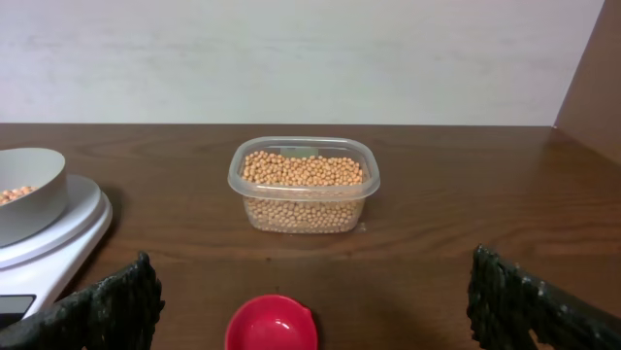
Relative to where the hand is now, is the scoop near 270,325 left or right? Left.
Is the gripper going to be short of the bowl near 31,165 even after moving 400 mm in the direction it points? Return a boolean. False
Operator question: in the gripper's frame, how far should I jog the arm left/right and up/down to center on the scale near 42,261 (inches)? 9.2 in to the left, 4.4 in down.
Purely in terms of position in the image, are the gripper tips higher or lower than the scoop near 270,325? Higher.
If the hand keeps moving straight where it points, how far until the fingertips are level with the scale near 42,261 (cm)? Approx. 14.3 cm.
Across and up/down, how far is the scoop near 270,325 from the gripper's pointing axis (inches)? 1.1 in to the left, 5.3 in down.
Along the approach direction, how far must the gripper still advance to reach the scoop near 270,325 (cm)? Approx. 9.8 cm.
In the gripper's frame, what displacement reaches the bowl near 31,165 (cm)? 28.7 cm to the left, 5.5 cm down, 22.2 cm forward.
